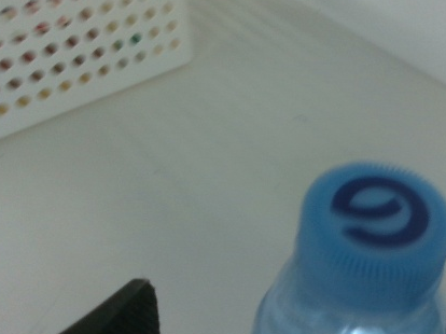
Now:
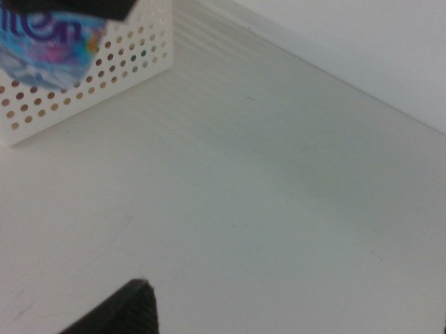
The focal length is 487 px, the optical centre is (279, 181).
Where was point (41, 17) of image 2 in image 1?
moved
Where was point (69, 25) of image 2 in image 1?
moved
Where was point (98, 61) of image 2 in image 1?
[66, 42]
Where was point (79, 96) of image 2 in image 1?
[35, 97]
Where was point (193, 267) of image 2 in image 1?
out of view
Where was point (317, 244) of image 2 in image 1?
out of view
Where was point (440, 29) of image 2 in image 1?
out of view
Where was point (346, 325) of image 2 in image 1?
out of view
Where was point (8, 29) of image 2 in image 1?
moved
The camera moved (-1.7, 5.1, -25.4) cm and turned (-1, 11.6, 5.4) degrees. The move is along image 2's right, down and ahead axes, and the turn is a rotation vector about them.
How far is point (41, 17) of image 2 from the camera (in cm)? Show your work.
Match in image 1: it moved, so can't triangulate
Depth by eye ≈ 26.9 cm
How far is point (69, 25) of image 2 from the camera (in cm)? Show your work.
Match in image 1: it moved, so can't triangulate
Depth by eye ≈ 28.1 cm
